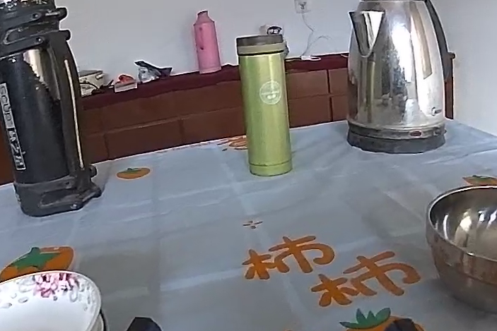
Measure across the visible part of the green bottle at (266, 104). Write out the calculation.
True span: about 5.6 cm
Edges: (243, 107), (286, 103)
Span in the image = sqrt((286 - 243)^2 + (107 - 103)^2) = 43 px
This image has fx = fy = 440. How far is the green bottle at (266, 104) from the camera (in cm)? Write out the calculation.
Depth = focal length * true span / span in the image = 440 * 5.6 / 43 = 57.3 cm
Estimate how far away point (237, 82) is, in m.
2.208
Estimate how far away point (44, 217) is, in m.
0.532
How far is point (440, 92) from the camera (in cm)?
61.6
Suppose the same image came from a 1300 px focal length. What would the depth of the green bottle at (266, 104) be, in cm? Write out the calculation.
Depth = focal length * true span / span in the image = 1300 * 5.6 / 43 = 169.3 cm
